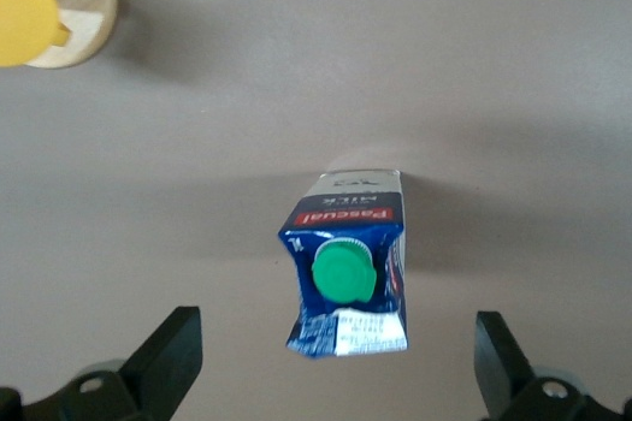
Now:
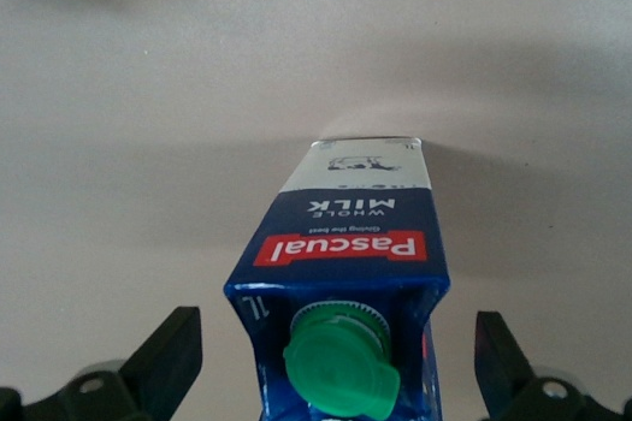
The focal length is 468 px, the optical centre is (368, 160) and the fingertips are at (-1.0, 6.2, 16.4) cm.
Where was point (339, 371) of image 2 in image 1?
[343, 275]
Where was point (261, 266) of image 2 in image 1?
[298, 225]
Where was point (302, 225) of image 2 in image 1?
[320, 208]
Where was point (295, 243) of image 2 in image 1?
[316, 215]
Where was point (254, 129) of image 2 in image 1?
[278, 165]
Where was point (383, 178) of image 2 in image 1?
[370, 188]
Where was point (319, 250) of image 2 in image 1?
[331, 217]
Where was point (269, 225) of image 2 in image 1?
[299, 209]
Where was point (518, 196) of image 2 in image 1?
[473, 212]
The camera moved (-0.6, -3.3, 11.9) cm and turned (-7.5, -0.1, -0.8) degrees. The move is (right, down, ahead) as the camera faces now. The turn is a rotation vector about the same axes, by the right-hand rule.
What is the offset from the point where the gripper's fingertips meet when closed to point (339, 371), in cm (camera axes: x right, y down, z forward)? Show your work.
Same point in image 1: (343, 275)
Lens distortion: small
Without the rotation = (343, 275) rotated by (7.5, 0.1, 0.8) degrees = (343, 211)
Shift in y = 211 - 371 = -160 px
Pixels from centre = 211 - 160 = 51 px
Depth = (focal length × move down - pixels from centre × move ahead) / shift = (468 × (-3.3) - 51 × 11.9) / (-160) = (-1544.4 - 606.9) / (-160) = -2151.3 / (-160) = 13.4 cm
Right of the camera = (x - centre x) × depth / focal length = (339 - 368) × 13.4 / 468 = -0.8 cm
Down from the camera = (y - centre y) × depth / focal length = (371 - 160) × 13.4 / 468 = 6.0 cm
From the fingertips = (right, down, depth) - fingertips = (-0.8, 6.0, 13.4) - (-1.0, 6.2, 16.4) = (0.2, -0.2, -3.0) cm
Would closing now pinch that exact spot? maybe
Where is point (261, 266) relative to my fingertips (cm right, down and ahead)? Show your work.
Same point in image 1: (298, 225)
Lens distortion: small
Without the rotation = (298, 225) rotated by (7.5, 0.1, 0.8) degrees = (299, 162)
Shift in y = 162 - 266 = -104 px
Pixels from centre = 162 - 160 = 2 px
Depth = (focal length × move down - pixels from centre × move ahead) / shift = (468 × (-3.3) - 2 × 11.9) / (-104) = (-1544.4 - 23.8) / (-104) = -1568.2 / (-104) = 15.1 cm
Right of the camera = (x - centre x) × depth / focal length = (261 - 368) × 15.1 / 468 = -3.5 cm
Down from the camera = (y - centre y) × depth / focal length = (266 - 160) × 15.1 / 468 = 3.4 cm
From the fingertips = (right, down, depth) - fingertips = (-3.5, 3.4, 15.1) - (-1.0, 6.2, 16.4) = (-2.5, -2.8, -1.3) cm
Would closing now pinch that exact spot? no
